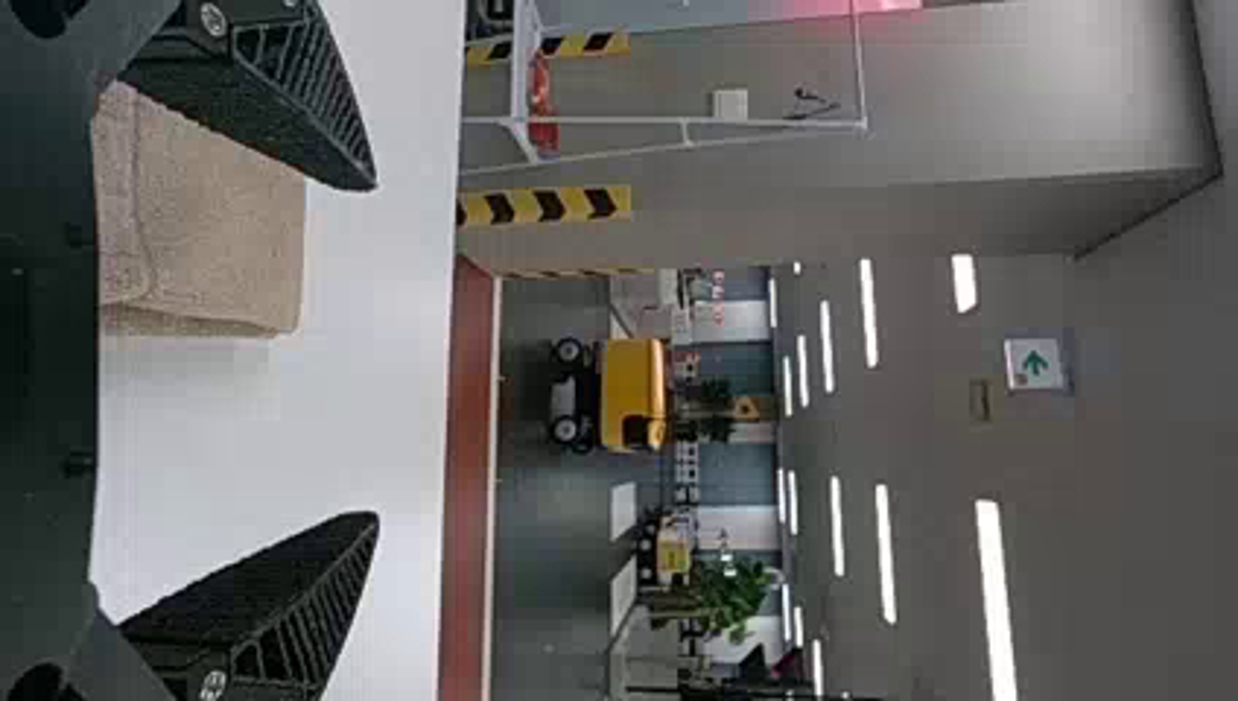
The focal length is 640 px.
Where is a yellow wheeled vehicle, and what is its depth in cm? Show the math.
Pixel: (608, 392)
Opposite edges: (608, 343), (608, 448)
Apparent span = 448 - 343 = 105 px
Actual span ≈ 69.8 cm
Distance = focal length × actual span / apparent span = 640 × 69.8 / 105 = 425.4 cm
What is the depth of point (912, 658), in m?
5.315
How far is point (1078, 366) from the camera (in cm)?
284.1
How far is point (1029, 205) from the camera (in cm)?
229.7
